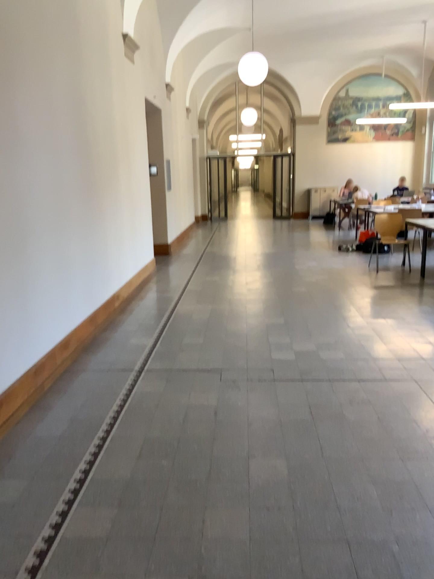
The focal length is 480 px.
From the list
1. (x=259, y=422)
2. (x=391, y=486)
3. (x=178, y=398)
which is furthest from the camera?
(x=178, y=398)

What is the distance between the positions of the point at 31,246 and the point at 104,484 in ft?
5.68

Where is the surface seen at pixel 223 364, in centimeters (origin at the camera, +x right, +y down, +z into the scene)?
(6, 65, 392)

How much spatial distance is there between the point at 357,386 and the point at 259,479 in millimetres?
1297

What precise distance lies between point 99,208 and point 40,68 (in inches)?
63.7

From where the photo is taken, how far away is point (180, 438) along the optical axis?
281 centimetres

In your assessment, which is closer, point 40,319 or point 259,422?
point 259,422

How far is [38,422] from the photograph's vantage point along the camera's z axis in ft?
9.98

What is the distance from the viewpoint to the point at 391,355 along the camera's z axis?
3998mm

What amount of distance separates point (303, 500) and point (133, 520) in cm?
78

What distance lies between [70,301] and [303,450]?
2.37 meters

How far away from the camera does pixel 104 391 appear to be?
3.46 meters

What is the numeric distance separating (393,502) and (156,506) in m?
1.09

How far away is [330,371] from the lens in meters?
3.71

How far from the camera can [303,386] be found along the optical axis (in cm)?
345

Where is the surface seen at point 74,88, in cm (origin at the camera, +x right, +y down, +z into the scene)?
(-126, -174, 432)

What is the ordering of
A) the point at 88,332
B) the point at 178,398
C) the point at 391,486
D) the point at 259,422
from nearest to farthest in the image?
the point at 391,486 → the point at 259,422 → the point at 178,398 → the point at 88,332

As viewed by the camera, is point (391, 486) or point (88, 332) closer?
point (391, 486)

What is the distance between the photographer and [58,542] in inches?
79.8

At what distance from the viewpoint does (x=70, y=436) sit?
9.36 feet

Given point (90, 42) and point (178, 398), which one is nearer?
point (178, 398)

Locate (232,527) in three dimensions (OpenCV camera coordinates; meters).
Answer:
(0.07, 1.05, 2.09)

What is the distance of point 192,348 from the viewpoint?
14.1 ft
